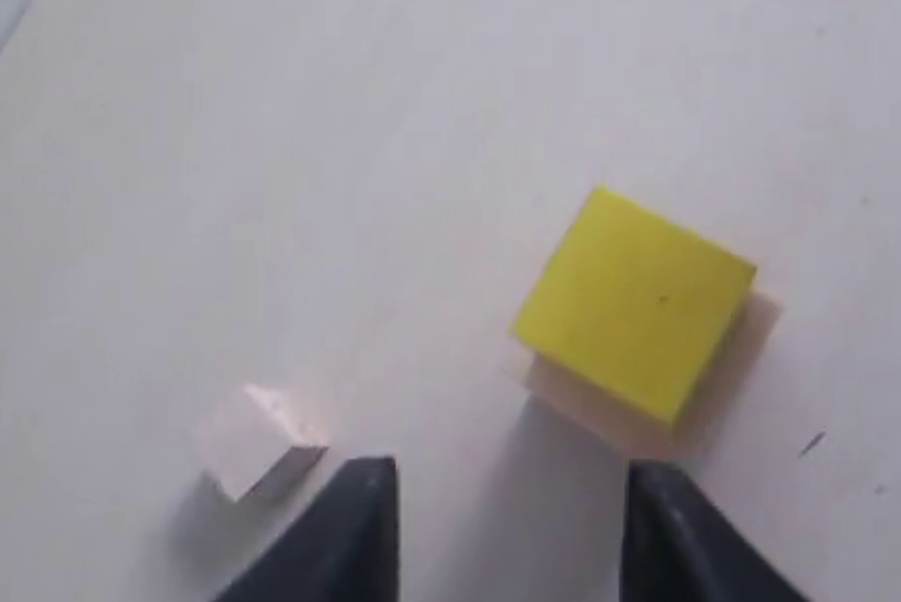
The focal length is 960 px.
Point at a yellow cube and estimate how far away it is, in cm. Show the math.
Location: (637, 299)
Endpoints: (552, 255), (717, 350)
Apparent span = √((717 - 552)² + (350 - 255)²) = 190 px
Real span ≈ 6.2 cm
Distance = focal length · real span / apparent span = 960 · 6.2 / 190 = 31.3 cm
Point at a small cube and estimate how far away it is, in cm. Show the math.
Location: (253, 436)
Endpoints: (213, 481), (294, 410)
Apparent span = √((294 - 213)² + (481 - 410)²) = 108 px
Real span ≈ 4.7 cm
Distance = focal length · real span / apparent span = 960 · 4.7 / 108 = 41.8 cm
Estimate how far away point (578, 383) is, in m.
0.37
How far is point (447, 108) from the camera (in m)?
0.49
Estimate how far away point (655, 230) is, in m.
0.32
